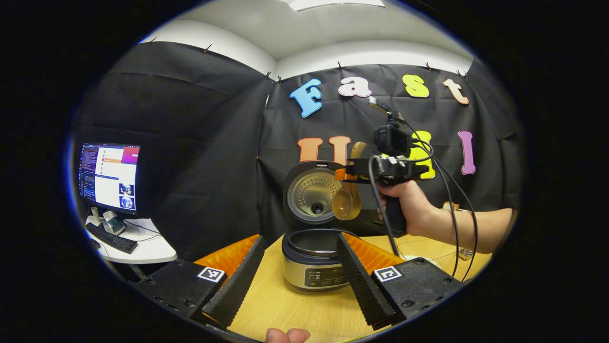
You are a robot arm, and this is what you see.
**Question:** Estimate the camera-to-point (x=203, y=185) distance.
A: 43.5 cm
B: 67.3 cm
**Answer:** B

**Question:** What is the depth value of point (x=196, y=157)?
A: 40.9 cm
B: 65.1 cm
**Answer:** B

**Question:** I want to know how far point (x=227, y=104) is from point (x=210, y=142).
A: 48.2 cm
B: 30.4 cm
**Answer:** B

